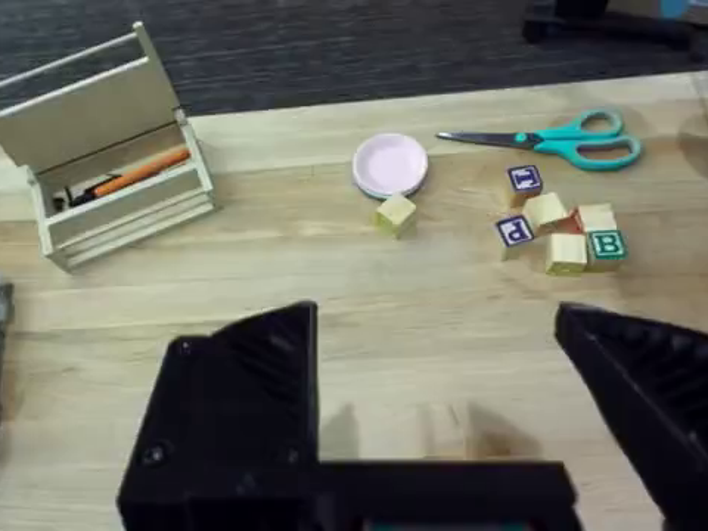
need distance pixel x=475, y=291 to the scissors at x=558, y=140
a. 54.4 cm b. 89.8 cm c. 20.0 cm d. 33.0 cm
c
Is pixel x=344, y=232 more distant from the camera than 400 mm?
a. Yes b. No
a
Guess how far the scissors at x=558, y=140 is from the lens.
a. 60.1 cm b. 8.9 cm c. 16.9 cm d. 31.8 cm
a
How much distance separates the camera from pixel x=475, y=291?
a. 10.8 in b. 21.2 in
b
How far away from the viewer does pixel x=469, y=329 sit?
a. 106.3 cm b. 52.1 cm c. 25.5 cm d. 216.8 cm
b
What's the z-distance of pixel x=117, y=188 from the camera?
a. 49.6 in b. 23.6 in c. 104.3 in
b
